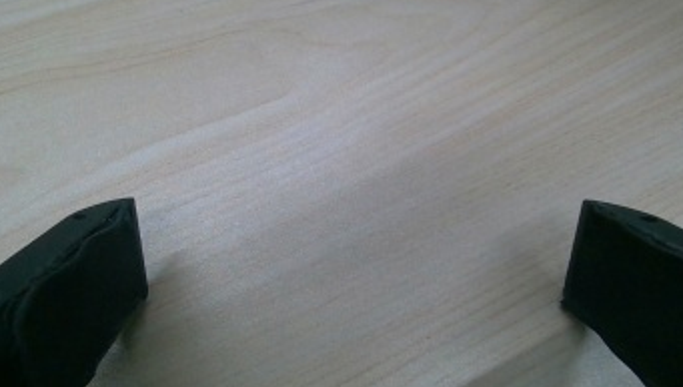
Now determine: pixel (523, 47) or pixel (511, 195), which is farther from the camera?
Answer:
Pixel (523, 47)
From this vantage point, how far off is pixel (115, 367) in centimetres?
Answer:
8.5 centimetres
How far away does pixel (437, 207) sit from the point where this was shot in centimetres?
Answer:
10.5 centimetres
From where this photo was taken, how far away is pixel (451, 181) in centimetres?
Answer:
10.8 centimetres
